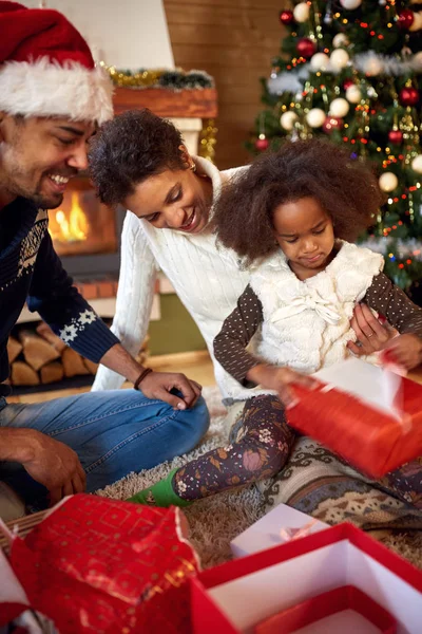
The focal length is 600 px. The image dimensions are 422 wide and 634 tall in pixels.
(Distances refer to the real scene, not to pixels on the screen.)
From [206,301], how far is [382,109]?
161cm

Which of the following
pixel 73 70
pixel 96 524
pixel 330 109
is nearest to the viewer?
pixel 96 524

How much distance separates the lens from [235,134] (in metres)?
3.66

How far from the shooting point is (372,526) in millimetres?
1264

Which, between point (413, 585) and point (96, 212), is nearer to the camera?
point (413, 585)

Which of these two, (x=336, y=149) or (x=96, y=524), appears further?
(x=336, y=149)

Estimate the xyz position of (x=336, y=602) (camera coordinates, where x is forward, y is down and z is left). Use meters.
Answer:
(0.89, 0.42, -0.18)

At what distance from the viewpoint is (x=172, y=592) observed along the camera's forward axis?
0.79 metres

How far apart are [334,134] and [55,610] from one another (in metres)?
2.30

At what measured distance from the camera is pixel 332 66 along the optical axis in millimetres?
2688

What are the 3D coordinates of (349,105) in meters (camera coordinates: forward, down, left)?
(2.69, -0.95, -0.62)

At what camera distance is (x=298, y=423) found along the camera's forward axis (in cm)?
110

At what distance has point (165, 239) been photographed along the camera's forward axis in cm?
165

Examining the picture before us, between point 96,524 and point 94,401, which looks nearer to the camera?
point 96,524

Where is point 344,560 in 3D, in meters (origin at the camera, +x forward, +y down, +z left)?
(0.87, 0.35, -0.19)

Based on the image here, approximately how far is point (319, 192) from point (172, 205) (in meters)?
0.34

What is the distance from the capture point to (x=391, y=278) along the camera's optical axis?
8.57 ft

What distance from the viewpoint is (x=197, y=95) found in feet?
9.21

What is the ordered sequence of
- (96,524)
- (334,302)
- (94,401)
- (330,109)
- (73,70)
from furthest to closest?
(330,109) → (94,401) → (334,302) → (73,70) → (96,524)

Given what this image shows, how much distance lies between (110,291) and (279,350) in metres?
1.55

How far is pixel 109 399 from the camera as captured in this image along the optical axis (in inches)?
65.2

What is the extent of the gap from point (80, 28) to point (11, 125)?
6.35 feet

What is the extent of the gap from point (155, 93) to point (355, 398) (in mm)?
2132
